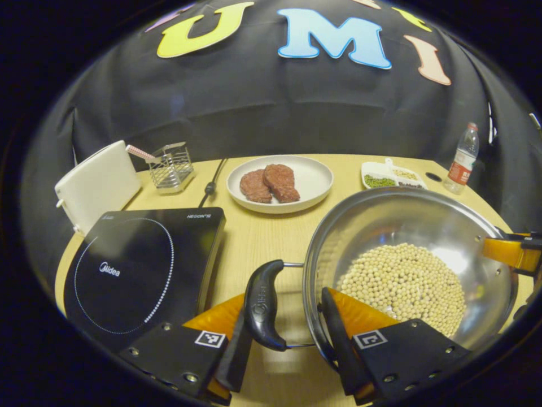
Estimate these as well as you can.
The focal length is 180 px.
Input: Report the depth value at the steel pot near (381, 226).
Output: 204 mm.
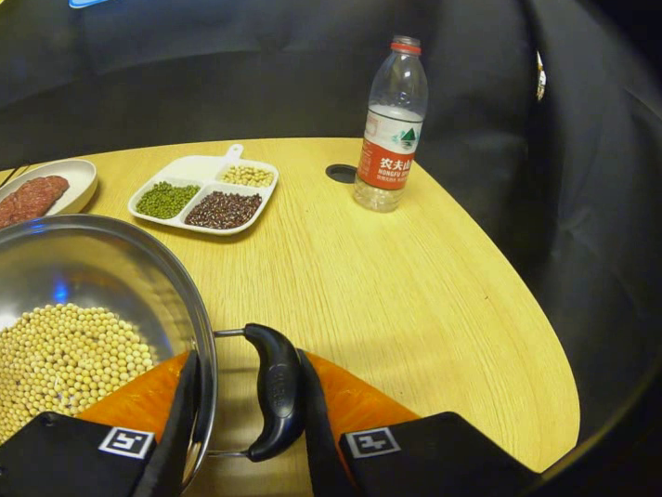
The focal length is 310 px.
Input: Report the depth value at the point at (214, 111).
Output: 440 mm.
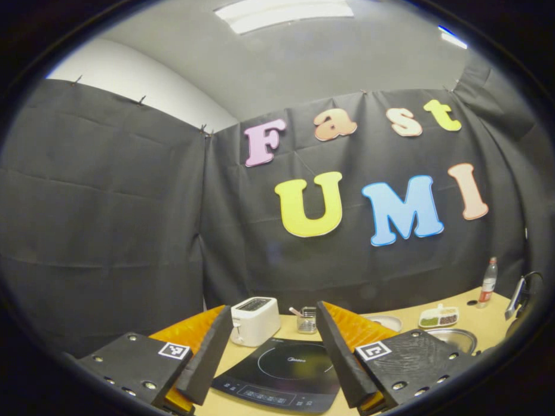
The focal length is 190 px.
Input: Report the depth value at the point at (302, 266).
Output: 871 mm.
